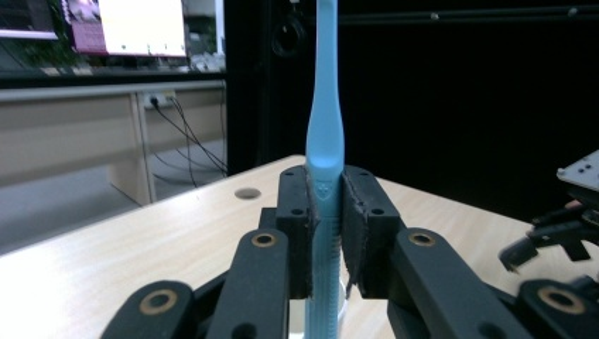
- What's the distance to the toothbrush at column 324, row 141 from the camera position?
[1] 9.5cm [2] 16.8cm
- [1] 9.5cm
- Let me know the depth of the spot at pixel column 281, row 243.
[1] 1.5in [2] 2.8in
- [2] 2.8in
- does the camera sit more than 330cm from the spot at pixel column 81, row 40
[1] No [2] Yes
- [1] No
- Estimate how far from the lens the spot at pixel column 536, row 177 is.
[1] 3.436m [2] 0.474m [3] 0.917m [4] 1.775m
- [3] 0.917m
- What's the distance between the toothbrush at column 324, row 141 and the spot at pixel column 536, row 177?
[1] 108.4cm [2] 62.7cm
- [1] 108.4cm
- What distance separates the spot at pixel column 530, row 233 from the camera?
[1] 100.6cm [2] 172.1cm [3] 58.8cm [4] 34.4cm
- [4] 34.4cm
